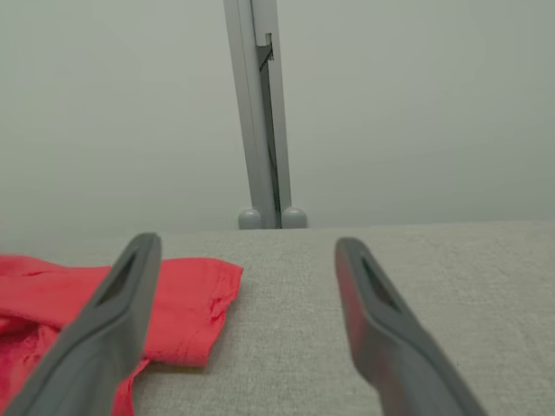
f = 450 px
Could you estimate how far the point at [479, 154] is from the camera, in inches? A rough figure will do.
approx. 25in
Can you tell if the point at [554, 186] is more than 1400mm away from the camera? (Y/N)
N
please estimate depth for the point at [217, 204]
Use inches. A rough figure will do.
approx. 28in
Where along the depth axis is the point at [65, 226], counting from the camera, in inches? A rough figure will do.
approx. 30in
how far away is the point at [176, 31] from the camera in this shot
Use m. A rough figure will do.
approx. 0.60m
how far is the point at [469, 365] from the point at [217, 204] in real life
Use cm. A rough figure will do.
approx. 52cm
